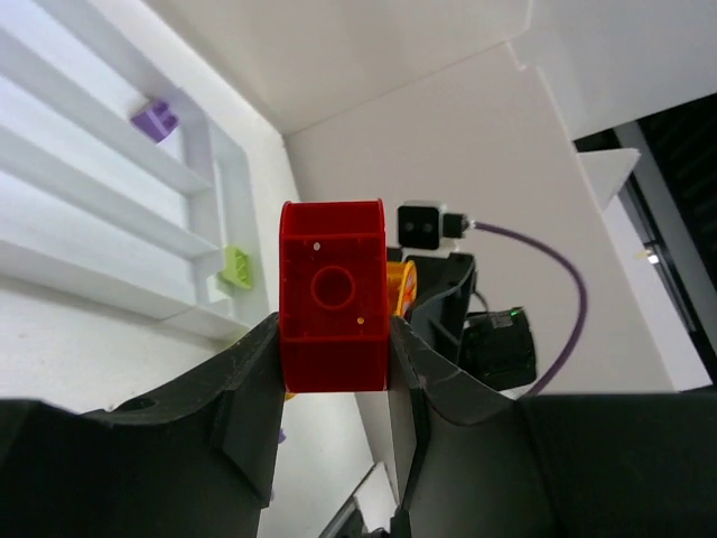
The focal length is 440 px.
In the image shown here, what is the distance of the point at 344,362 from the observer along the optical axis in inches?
5.08

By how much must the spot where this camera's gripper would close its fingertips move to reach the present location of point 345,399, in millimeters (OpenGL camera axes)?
(-22, -208, -643)

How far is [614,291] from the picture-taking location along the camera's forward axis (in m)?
0.78

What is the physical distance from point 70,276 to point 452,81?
83.1 cm

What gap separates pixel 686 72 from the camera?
1.23 m

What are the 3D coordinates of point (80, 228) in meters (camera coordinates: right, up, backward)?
(-0.216, 0.036, -0.335)

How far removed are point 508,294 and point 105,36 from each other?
716 millimetres

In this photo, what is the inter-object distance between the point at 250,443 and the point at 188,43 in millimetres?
722

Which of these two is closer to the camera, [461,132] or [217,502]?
[217,502]

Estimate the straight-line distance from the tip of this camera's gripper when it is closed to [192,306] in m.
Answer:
0.27

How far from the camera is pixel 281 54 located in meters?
0.74

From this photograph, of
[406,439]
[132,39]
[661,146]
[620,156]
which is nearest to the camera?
[406,439]

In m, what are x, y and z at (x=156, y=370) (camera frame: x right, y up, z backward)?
(-0.172, -0.080, -0.367)

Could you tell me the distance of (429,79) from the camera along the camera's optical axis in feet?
3.02

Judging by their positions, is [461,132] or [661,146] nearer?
[461,132]

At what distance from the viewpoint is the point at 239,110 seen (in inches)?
29.76

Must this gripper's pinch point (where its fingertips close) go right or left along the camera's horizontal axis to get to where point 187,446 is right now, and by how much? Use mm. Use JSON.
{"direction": "left", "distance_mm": 18}

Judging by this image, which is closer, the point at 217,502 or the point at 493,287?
the point at 217,502

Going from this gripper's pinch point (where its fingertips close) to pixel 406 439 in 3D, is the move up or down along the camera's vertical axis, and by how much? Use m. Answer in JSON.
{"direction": "down", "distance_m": 0.019}

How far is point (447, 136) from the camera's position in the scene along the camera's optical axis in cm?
89.5

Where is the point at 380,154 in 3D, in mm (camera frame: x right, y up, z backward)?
(42, 257, -930)

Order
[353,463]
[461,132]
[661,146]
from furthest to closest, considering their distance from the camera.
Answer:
[661,146]
[461,132]
[353,463]

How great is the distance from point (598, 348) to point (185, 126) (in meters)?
0.75

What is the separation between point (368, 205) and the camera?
14.0cm

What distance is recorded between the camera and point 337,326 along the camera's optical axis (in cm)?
13.1

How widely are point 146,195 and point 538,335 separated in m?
0.68

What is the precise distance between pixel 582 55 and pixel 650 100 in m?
0.47
